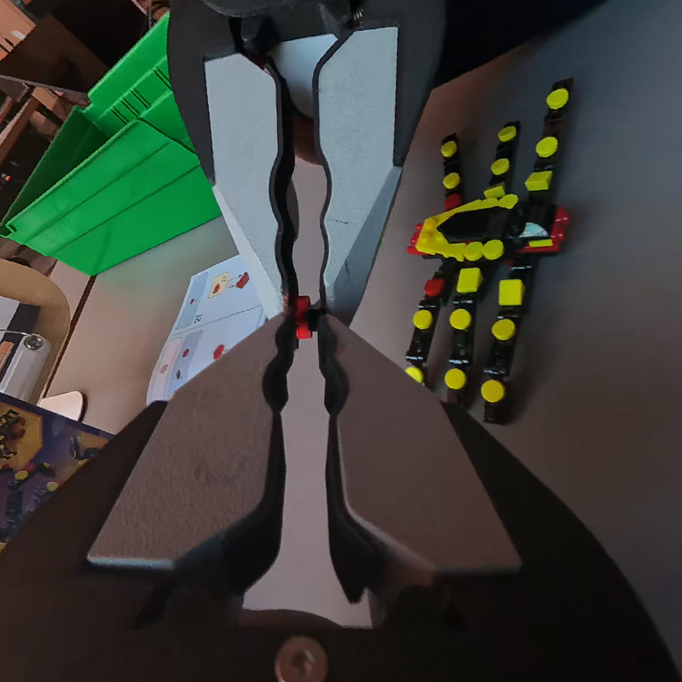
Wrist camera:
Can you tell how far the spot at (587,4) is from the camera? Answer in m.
0.245 m or so.
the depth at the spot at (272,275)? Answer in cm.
Roughly 15.1 cm.
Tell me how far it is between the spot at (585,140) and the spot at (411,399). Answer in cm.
Approximately 18.0 cm.
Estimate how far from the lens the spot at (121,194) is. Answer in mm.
The camera is 368 mm from the spot at (121,194).
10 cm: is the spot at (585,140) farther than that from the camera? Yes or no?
Yes
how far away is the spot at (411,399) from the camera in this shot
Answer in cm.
The depth is 9.7 cm.
